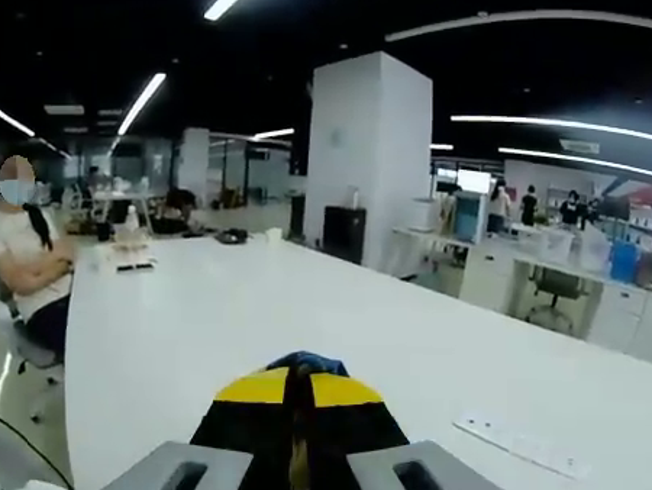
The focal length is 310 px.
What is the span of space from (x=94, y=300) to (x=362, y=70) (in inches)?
120.60

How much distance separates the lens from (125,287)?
0.863 metres

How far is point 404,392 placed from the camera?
0.548 metres

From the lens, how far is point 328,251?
300.1 cm

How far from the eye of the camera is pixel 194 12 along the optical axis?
85.25 inches

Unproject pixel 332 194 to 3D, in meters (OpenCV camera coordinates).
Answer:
(0.073, -0.538, 3.283)

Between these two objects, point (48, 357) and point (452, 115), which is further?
point (452, 115)

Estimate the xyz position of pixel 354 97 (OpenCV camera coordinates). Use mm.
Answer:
(315, -1519, 2920)

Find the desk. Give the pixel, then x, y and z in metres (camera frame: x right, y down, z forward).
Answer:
[276,324], at (-0.131, 0.212, 0.793)

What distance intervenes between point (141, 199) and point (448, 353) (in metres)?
5.410

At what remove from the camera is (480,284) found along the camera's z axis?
218.4 centimetres

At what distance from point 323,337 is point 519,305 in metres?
2.607

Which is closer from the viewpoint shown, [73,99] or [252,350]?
[252,350]

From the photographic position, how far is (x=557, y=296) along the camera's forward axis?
240.9cm

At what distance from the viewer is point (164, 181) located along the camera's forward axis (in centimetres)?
612.5

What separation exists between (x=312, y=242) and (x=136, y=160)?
4.997 m

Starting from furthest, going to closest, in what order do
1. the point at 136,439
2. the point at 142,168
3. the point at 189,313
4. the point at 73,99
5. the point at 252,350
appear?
the point at 142,168
the point at 73,99
the point at 189,313
the point at 252,350
the point at 136,439

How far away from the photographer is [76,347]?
0.493 m
